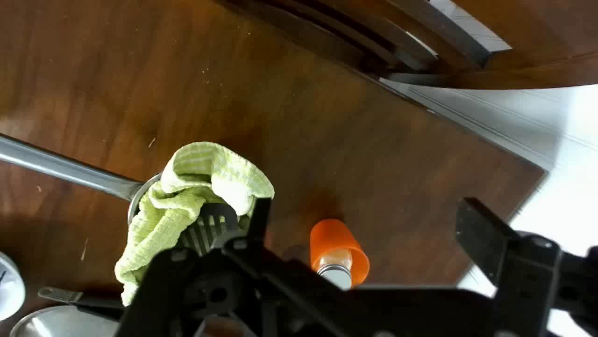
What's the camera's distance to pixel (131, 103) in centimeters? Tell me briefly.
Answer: Depth: 41.0 cm.
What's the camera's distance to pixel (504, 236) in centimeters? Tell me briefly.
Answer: Depth: 12.5 cm.
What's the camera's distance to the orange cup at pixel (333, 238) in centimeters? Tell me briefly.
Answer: Depth: 46.6 cm.
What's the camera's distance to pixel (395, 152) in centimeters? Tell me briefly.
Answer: Depth: 48.6 cm.
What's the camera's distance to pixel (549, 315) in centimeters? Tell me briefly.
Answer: Depth: 7.9 cm.
